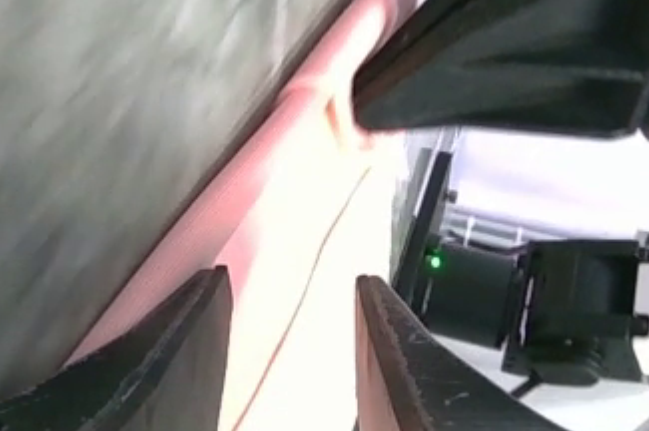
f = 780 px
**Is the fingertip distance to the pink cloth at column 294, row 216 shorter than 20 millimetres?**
no

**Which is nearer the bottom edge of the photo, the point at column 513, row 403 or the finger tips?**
the point at column 513, row 403

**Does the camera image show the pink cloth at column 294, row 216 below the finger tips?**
no

